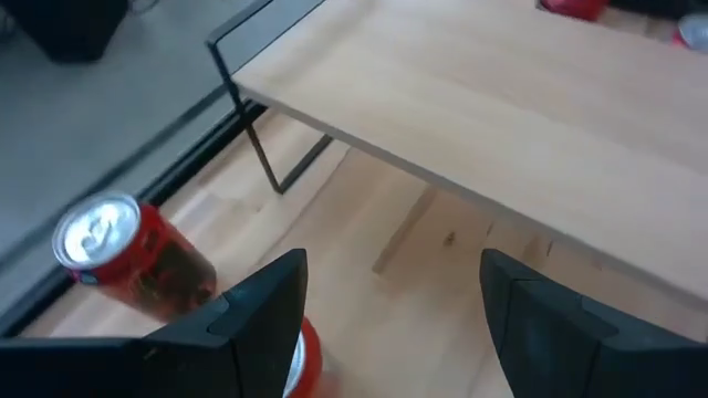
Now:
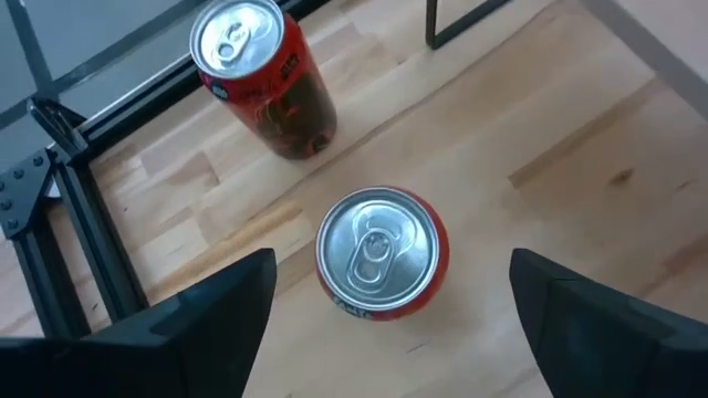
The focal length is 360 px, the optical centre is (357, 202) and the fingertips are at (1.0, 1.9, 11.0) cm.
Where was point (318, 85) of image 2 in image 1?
[185, 249]
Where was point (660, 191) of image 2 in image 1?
[478, 240]
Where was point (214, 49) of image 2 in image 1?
[77, 244]
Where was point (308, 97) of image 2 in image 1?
[179, 261]
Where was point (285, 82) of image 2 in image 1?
[151, 254]
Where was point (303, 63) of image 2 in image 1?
[165, 235]
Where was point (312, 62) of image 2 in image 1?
[176, 232]
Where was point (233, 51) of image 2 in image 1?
[96, 241]
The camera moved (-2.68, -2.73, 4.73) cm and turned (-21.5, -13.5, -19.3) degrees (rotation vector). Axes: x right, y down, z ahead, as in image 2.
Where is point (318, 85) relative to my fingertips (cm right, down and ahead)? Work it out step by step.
Match in image 1: (185, 249)
Lens distortion: small
Without the rotation = (185, 249) rotated by (21.5, 13.5, 19.3) degrees = (291, 71)
Shift in x = 291 − 318 = -27 px
Pixels from centre = 291 − 357 = -66 px
Depth = (focal length × move right − pixels from centre × move ahead) ÷ shift = (360 × (-2.68) − (-66) × 4.73) ÷ (-27) = (-964.8 − (-312.18)) ÷ (-27) = -652.62 ÷ (-27) = 24.2 cm
Right of the camera = (x − centre x) × depth ÷ focal length = (318 − 357) × 24.2 ÷ 360 = -2.6 cm
Down from the camera = (y − centre y) × depth ÷ focal length = (85 − 202) × 24.2 ÷ 360 = -7.9 cm
From the fingertips = (right, down, depth) − fingertips = (-2.6, -7.9, 24.2) − (1.0, 1.9, 11.0) = (-3.6, -9.8, 13.2) cm
Between the fingers? no
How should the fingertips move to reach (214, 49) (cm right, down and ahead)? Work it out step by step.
Match in image 1: (77, 244)
Lens distortion: small, but the parallax is too slight for a reliable depth
Depth by eye ≈ 19.3 cm
Right of the camera ≈ -7.8 cm
Down from the camera ≈ -8.3 cm
From the fingertips = (right, down, depth) − fingertips = (-7.8, -8.3, 19.3) − (1.0, 1.9, 11.0) = (-8.8, -10.2, 8.3) cm
Between the fingers? no
